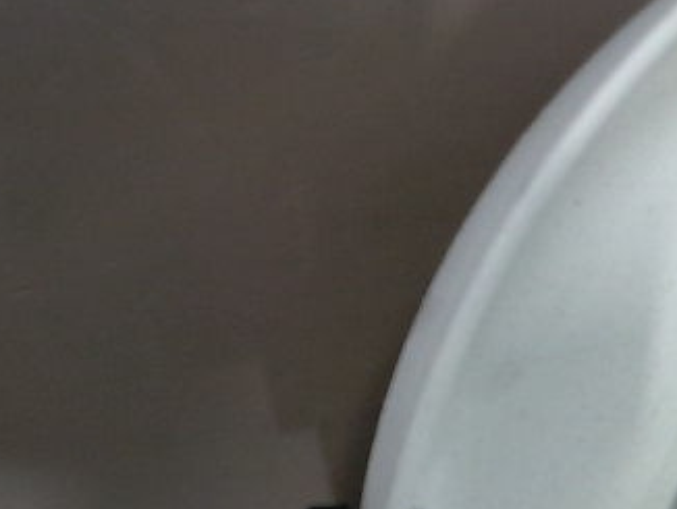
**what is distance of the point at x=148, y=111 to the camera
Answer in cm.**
17.0 cm or so.

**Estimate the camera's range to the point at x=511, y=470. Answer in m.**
0.169 m or so.

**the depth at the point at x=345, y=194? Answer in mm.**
Around 189 mm.

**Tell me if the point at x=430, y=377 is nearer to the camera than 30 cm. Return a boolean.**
True

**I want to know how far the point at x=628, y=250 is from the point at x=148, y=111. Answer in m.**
~0.086 m

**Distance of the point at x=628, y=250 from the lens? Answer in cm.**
It's roughly 16.4 cm from the lens.

